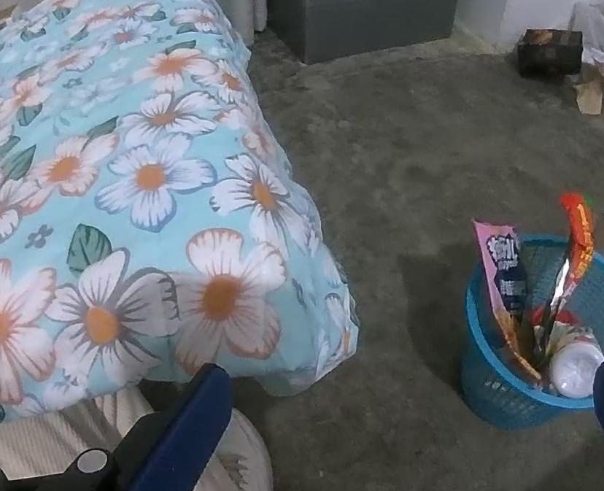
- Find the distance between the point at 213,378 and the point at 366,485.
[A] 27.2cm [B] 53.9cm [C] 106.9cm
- B
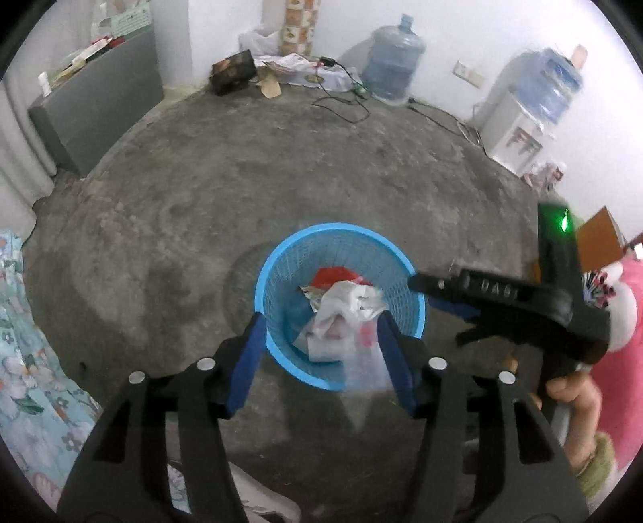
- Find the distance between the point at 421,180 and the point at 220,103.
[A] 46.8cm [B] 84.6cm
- B
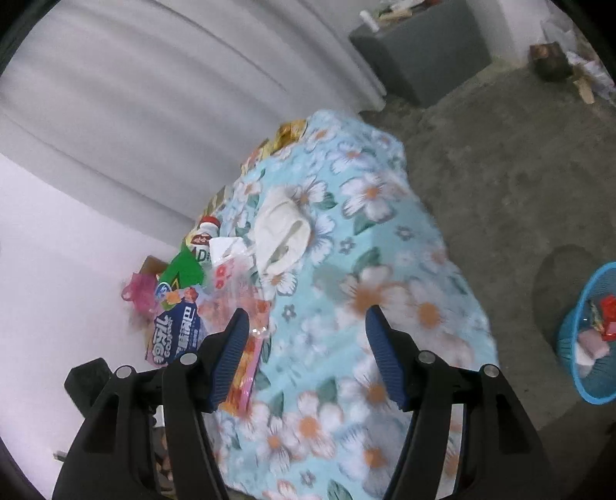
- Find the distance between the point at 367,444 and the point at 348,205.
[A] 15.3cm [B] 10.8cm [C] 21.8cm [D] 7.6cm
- C
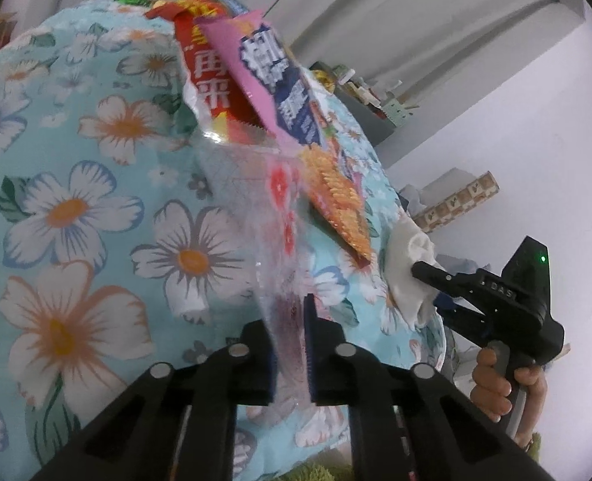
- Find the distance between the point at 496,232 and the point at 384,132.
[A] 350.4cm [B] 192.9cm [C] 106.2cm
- C
